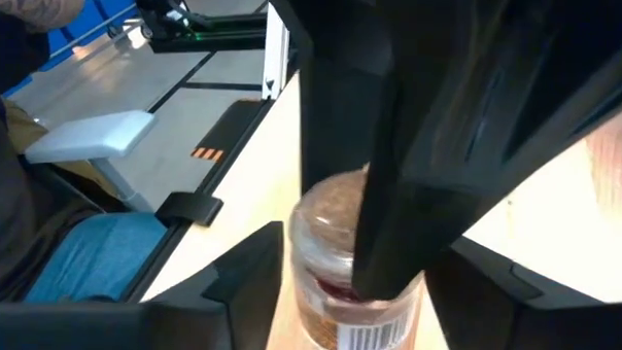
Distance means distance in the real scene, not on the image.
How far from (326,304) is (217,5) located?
354.6 cm

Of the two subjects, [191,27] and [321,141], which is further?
[191,27]

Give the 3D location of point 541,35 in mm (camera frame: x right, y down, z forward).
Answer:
(33, -20, 46)

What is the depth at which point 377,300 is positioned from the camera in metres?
0.084

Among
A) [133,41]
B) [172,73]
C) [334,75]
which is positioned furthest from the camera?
[133,41]

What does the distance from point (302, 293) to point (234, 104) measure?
2011 millimetres

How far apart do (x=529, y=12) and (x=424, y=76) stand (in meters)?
0.015

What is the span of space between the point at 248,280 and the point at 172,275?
0.207 metres

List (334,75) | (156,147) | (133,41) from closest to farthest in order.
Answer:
1. (334,75)
2. (156,147)
3. (133,41)

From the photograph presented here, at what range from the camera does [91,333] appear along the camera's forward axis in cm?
3.6

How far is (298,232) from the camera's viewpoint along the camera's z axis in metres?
0.094

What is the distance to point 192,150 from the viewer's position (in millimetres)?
1784

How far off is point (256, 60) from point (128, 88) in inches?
38.88

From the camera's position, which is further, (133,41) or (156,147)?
(133,41)

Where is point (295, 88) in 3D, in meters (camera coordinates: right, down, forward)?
(-0.018, -0.098, 0.379)

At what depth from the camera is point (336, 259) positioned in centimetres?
8.4

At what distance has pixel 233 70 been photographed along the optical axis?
2.326 m

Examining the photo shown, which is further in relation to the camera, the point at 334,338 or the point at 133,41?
the point at 133,41

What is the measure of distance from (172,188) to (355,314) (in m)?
1.671

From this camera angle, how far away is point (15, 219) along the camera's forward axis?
0.512 metres

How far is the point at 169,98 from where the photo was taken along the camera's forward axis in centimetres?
225.6

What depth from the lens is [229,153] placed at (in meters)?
0.328

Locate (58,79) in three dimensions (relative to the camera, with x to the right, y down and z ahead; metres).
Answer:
(-2.168, -0.816, 2.884)
